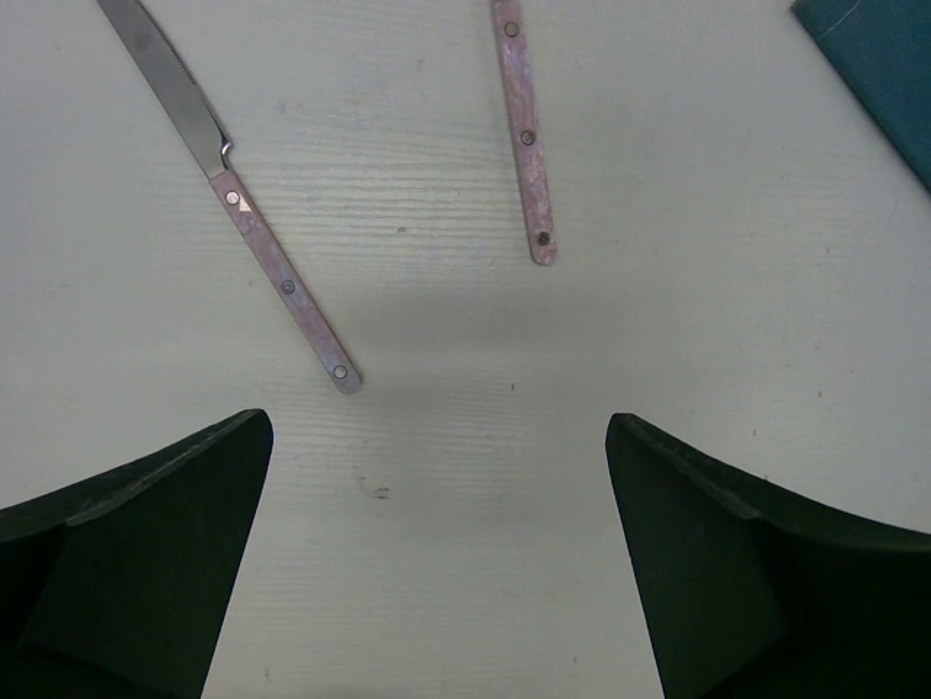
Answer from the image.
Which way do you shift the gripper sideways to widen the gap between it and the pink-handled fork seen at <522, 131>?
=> left
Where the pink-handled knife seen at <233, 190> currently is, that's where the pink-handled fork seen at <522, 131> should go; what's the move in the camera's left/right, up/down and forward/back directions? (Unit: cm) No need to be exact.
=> left: 13 centimetres, down: 3 centimetres and back: 0 centimetres
